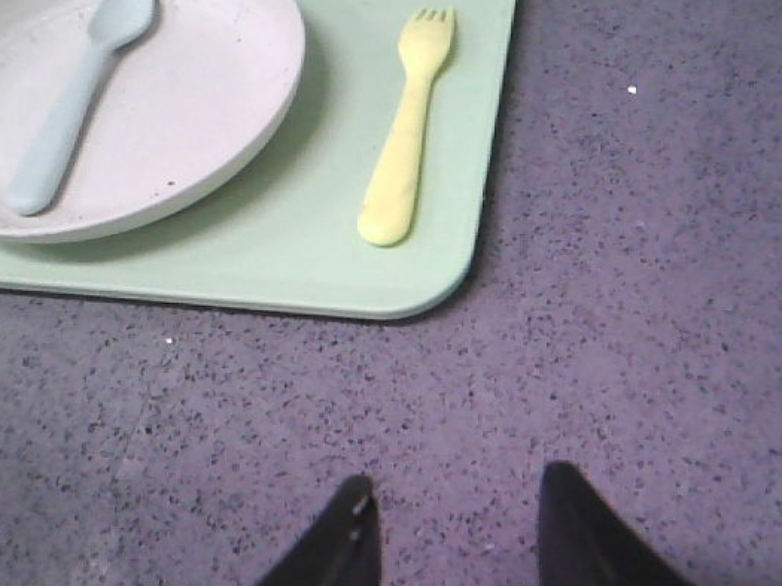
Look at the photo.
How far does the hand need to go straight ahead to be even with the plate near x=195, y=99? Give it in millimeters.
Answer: ~282 millimeters.
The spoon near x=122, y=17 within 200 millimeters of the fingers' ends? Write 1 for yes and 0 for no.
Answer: 0
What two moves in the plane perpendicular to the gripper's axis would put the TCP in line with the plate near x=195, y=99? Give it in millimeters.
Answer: Left 133 millimeters; up 47 millimeters.
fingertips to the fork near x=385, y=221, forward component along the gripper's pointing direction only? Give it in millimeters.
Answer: ~208 millimeters.
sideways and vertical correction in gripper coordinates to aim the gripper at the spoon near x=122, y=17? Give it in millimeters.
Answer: Left 179 millimeters; up 85 millimeters.
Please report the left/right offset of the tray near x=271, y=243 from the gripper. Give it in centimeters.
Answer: Left 8 centimeters.
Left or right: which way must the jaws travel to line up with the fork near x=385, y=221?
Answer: Left.
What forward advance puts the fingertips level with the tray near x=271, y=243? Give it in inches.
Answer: ~8 inches.
